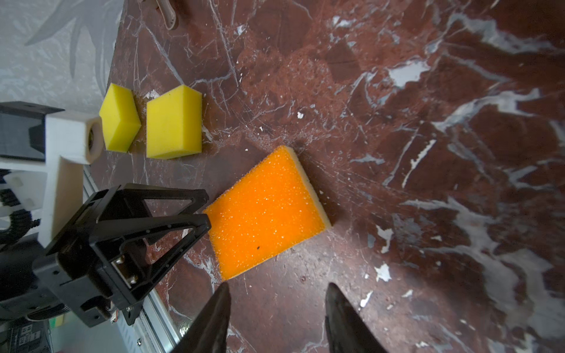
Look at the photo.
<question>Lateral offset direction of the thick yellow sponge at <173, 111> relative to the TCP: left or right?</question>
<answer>left</answer>
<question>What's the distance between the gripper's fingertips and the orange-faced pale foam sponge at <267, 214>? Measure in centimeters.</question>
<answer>7.3cm</answer>
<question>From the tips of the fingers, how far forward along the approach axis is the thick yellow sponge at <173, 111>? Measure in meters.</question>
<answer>0.184m</answer>
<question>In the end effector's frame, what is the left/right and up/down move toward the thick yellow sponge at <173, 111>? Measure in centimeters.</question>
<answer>11.7cm to the left, then 4.7cm up</answer>
